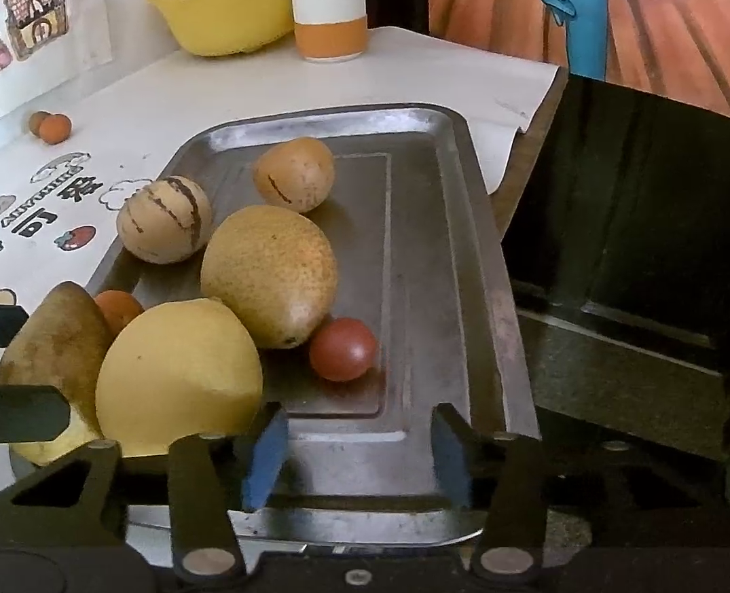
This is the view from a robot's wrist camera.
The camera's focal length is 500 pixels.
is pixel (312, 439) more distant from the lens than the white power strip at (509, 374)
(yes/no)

There isn't a white power strip in this view.

